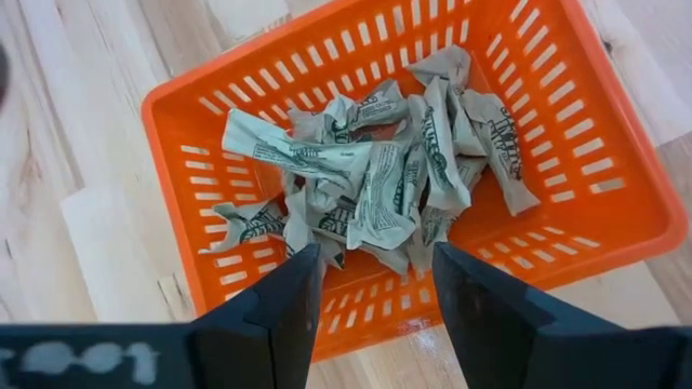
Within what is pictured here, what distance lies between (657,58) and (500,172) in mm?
89

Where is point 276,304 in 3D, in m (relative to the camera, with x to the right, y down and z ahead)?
(-0.014, 0.020, 0.067)

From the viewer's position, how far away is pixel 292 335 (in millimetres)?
71

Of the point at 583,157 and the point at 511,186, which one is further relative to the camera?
the point at 511,186

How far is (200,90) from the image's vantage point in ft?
0.45

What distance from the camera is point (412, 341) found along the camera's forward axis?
163 millimetres

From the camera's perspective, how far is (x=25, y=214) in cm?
21.3

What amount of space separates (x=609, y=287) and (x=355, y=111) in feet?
0.44

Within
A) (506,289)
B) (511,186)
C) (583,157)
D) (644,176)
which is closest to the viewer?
(506,289)

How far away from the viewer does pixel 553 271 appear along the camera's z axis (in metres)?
0.10

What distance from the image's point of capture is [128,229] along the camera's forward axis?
0.649 ft

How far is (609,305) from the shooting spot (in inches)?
5.82

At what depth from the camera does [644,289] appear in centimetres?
14.6

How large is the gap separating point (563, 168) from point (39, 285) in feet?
0.94

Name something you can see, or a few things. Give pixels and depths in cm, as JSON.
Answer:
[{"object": "orange bin", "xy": [606, 162], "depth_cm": 11.2}]

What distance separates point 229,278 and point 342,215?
2.05 inches

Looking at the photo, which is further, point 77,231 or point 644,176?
point 77,231

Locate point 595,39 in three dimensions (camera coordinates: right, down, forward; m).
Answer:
(0.074, -0.048, 0.104)
